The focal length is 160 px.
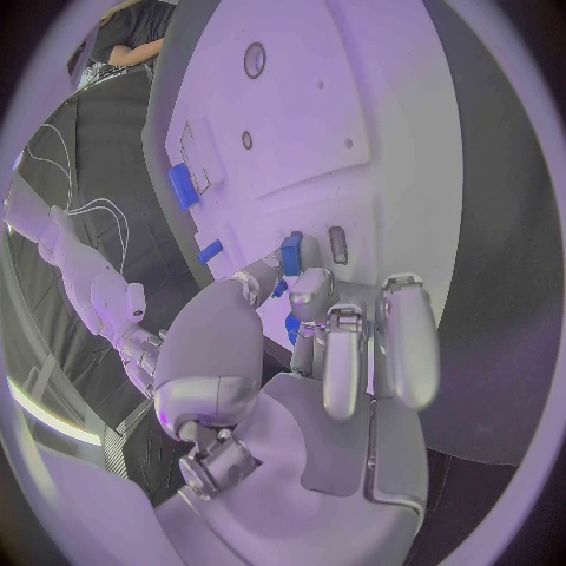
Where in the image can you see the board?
(389,96)

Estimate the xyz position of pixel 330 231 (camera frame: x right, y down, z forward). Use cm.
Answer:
(3.0, -2.9, 10.6)

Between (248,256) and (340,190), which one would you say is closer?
(340,190)

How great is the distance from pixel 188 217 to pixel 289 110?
13.53 inches

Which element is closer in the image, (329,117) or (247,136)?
(329,117)

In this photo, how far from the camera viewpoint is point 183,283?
1.031m

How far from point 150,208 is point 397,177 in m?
1.120

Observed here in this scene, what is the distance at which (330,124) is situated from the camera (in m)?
0.071

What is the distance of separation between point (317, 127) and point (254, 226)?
4.39 inches

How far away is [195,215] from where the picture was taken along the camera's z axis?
269mm

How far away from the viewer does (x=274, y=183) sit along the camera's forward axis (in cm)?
11.6

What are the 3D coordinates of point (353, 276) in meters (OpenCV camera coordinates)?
(0.049, -0.004, 0.113)

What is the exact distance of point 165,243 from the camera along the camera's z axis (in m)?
0.848

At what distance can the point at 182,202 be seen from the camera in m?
0.206

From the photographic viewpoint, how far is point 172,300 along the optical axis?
38.50 inches

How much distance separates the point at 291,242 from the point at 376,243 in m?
0.060

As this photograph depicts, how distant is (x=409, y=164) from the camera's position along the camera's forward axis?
6.1 cm

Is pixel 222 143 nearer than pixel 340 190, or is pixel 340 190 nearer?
pixel 340 190
